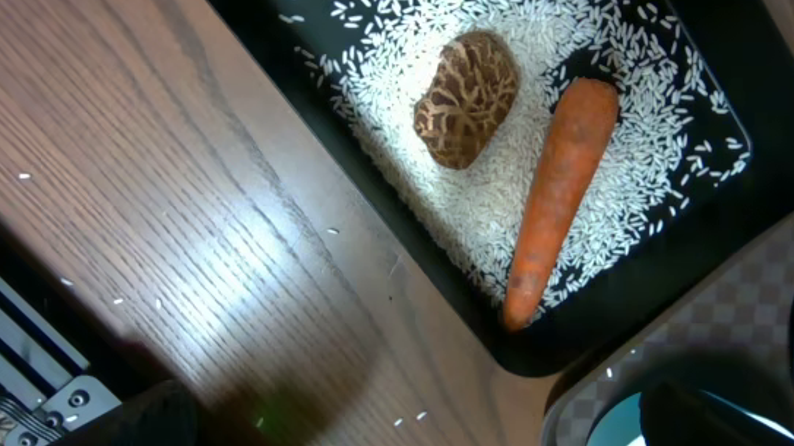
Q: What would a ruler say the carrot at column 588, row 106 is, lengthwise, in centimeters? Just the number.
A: 13.1
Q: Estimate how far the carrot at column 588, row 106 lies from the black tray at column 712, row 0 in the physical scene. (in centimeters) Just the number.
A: 7.4
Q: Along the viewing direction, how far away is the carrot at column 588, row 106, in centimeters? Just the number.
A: 21.5
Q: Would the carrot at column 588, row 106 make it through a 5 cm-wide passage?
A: Yes
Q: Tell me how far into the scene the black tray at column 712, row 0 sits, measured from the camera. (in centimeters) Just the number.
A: 21.3
